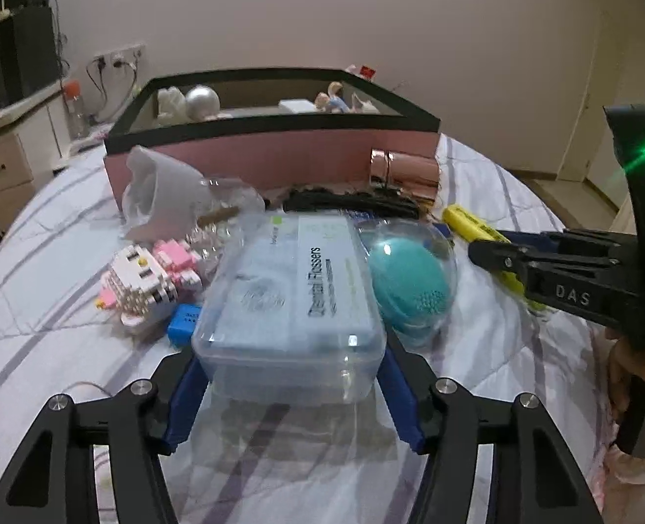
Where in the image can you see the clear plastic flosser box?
(292, 309)

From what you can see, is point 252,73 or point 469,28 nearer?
point 252,73

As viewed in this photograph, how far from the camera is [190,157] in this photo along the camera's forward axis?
184 millimetres

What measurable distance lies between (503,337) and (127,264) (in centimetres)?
19.9

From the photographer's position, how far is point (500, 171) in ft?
1.02

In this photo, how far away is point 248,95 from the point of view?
0.35 m

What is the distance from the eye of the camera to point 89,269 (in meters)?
0.14

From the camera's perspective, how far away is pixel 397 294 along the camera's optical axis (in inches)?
5.27

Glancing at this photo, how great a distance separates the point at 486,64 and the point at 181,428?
2089 millimetres

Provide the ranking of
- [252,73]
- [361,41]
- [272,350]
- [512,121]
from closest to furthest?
[272,350]
[252,73]
[361,41]
[512,121]

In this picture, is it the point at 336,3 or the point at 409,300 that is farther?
the point at 336,3

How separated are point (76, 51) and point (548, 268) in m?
1.53

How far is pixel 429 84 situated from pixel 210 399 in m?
1.76

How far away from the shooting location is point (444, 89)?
143.1cm

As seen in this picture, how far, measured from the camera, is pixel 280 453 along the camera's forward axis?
3.74 inches

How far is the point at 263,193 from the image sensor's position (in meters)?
0.22

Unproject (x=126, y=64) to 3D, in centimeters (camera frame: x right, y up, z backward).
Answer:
(-78.3, 81.0, -84.9)

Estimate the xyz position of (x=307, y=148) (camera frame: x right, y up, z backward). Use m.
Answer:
(-0.010, 0.083, -0.212)
